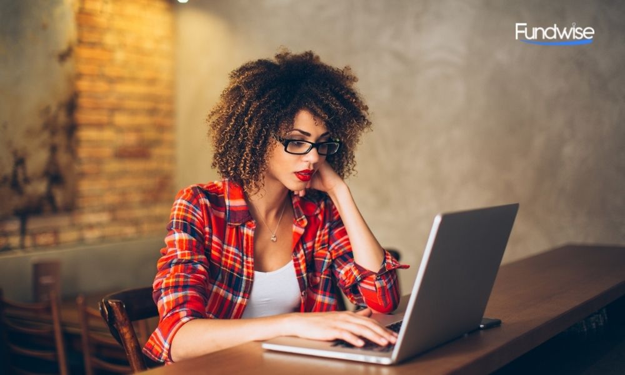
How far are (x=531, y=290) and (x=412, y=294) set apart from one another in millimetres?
873

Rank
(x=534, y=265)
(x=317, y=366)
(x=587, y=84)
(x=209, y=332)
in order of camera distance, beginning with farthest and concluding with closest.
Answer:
(x=587, y=84), (x=534, y=265), (x=209, y=332), (x=317, y=366)

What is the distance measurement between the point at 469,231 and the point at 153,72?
4269 millimetres

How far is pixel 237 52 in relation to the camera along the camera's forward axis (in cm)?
504

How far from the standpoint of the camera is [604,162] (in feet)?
12.5

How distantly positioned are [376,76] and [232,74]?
2.62 m

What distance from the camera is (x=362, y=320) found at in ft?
3.97

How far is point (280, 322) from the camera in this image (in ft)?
4.18

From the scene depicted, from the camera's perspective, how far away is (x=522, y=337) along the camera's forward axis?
130 cm

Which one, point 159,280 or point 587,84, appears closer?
point 159,280

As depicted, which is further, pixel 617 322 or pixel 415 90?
pixel 415 90

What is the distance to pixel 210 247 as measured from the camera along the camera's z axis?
1.73 meters

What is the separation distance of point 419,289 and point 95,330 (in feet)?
8.39

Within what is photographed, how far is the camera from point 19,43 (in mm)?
4027

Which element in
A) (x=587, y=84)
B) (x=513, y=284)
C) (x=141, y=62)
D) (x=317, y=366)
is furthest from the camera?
(x=141, y=62)

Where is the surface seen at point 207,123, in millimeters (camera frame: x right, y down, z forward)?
(-343, -210, 2129)

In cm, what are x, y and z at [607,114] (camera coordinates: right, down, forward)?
(171, -42, 378)

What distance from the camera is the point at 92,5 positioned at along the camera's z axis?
176 inches

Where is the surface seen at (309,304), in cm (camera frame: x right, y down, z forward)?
(-1, 35, 193)

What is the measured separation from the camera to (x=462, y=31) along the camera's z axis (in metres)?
4.19

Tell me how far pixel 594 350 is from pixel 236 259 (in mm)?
998

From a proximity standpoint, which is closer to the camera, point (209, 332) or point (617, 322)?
point (209, 332)

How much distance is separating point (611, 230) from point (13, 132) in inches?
144
